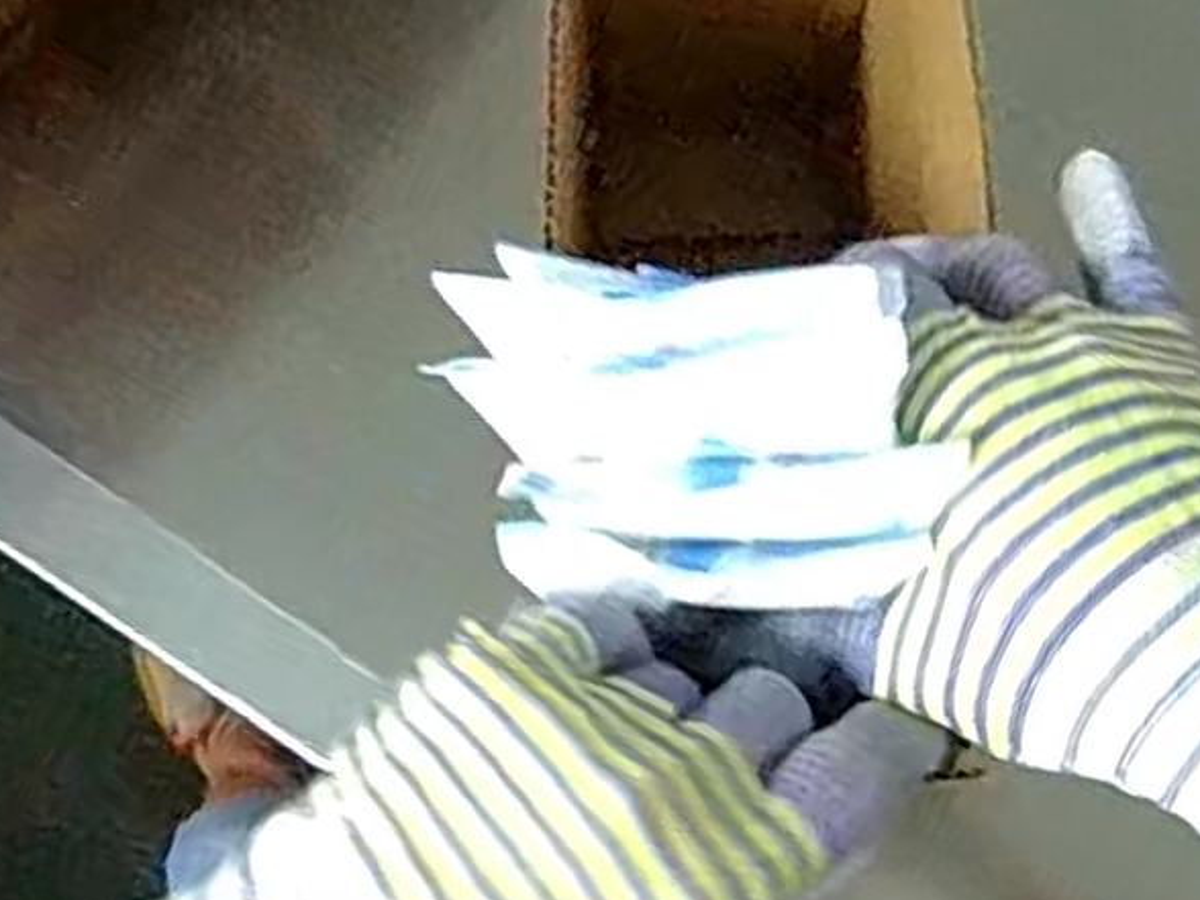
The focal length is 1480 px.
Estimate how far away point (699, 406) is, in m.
0.276
